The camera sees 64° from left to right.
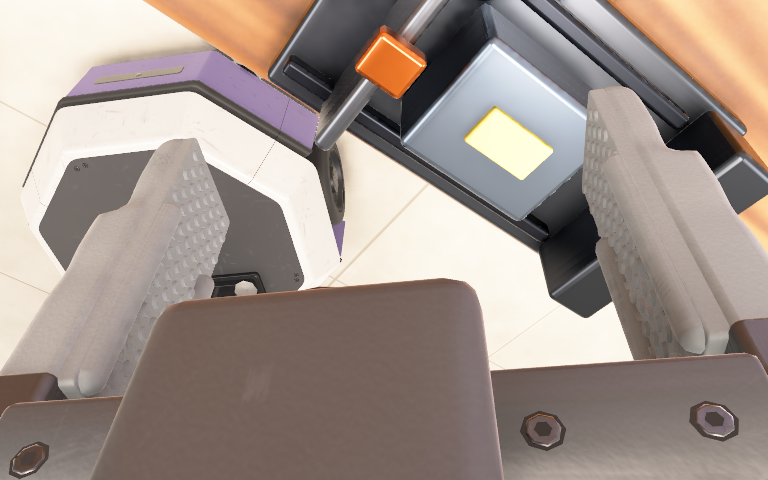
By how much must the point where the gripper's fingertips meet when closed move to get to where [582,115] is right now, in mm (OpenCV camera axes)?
(65, -22, 50)

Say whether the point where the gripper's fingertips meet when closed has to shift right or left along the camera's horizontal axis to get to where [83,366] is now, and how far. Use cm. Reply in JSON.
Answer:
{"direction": "left", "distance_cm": 5.1}

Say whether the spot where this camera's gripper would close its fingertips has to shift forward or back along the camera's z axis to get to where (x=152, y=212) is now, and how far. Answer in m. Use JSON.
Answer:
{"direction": "back", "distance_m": 0.027}

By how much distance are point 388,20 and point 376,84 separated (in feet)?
0.105

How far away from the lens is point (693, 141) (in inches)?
9.35

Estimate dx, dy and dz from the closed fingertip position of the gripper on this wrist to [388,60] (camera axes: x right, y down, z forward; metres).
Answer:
(-0.001, -0.035, 0.031)

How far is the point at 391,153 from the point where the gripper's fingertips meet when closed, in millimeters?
103

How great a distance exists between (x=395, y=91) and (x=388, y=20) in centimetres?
3.3

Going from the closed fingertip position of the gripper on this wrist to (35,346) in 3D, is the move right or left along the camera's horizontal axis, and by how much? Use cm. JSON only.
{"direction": "left", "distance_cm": 6.1}

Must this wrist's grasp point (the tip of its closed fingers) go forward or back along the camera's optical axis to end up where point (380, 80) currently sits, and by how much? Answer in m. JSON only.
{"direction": "forward", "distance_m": 0.035}

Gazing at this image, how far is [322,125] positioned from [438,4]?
5.9cm

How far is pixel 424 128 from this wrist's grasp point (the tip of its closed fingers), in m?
0.059

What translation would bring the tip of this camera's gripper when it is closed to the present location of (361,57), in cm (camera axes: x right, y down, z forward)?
(-0.9, -3.6, 3.2)

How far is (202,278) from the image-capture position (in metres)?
0.146

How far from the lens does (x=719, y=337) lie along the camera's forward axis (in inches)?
3.37

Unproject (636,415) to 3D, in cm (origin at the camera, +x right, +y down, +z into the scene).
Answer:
(2.7, 1.9, 6.7)

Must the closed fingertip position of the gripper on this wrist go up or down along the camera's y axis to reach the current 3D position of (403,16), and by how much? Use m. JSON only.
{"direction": "up", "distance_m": 0.051}

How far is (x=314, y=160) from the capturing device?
1016 mm

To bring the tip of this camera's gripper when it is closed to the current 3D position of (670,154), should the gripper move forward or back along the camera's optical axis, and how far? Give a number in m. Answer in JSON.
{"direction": "back", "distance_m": 0.040}

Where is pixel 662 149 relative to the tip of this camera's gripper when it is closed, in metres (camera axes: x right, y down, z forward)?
(0.052, 0.003, -0.038)
